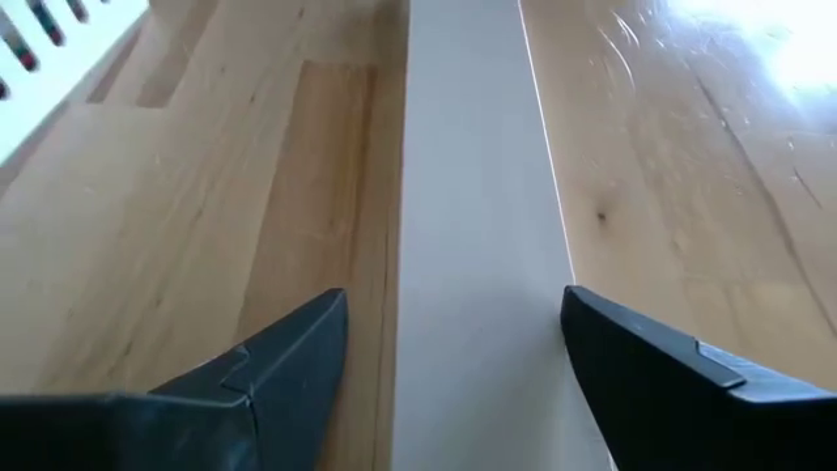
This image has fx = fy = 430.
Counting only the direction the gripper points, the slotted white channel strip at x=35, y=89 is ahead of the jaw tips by 5.0 centimetres.
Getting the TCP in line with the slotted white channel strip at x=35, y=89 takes 13.6 centimetres left and 5.2 centimetres up.
